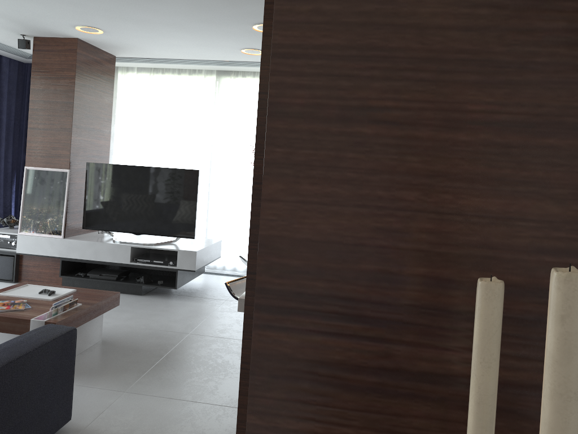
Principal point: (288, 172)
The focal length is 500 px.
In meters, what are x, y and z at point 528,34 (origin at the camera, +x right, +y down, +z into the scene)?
(0.22, -0.13, 0.46)

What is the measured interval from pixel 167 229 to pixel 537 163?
16.1 feet

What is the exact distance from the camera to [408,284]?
1.56 ft

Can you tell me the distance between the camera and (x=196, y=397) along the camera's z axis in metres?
2.88

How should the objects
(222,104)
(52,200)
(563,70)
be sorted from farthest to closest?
(222,104) > (52,200) > (563,70)

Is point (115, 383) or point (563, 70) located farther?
point (115, 383)

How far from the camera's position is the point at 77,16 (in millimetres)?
4321

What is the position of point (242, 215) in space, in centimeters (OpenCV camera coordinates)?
(-59, 55, 636)

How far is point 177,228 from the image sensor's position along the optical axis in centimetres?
508

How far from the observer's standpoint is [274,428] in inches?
19.4

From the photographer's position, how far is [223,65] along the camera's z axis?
236 inches

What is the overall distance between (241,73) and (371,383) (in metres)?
6.10

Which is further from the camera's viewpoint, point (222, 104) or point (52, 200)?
point (222, 104)

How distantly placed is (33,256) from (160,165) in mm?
1917

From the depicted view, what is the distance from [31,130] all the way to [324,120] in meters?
5.41

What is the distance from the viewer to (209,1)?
12.1ft

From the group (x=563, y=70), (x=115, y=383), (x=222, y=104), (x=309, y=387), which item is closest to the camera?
(x=563, y=70)

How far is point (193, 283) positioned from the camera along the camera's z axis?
5618 mm

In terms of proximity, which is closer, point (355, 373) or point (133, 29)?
point (355, 373)

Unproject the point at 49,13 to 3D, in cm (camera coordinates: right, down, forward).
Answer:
(-205, -136, 427)

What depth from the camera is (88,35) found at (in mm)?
4953

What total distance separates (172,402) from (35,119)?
3.58 metres

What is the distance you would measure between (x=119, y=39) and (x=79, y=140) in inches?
44.8
